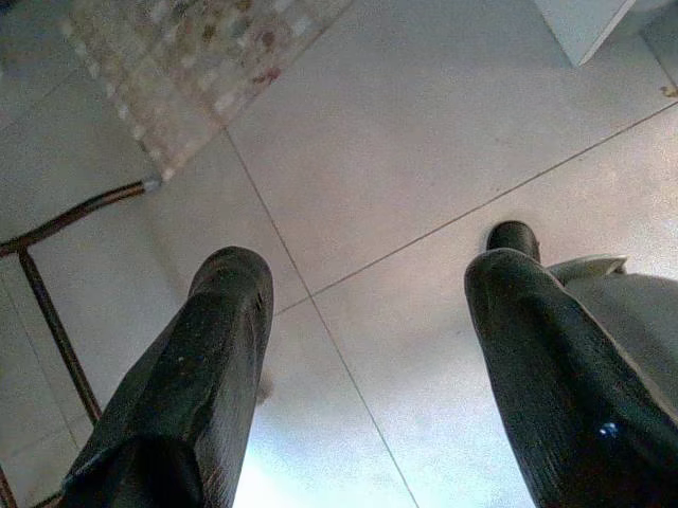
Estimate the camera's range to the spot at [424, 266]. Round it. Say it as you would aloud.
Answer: sixty-three centimetres
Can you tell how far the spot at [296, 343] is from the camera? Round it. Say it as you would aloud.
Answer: sixty-eight centimetres
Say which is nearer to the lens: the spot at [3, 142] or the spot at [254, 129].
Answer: the spot at [254, 129]
